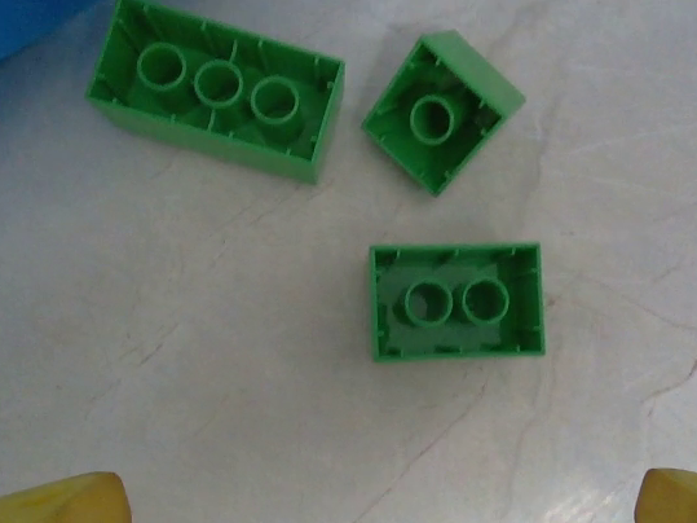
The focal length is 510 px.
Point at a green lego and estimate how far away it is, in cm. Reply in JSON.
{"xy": [226, 92], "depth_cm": 14.9}
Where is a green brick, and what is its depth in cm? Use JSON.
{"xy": [445, 101], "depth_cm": 13.9}
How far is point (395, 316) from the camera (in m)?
0.15
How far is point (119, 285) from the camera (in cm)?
15.4
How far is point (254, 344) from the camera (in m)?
0.16
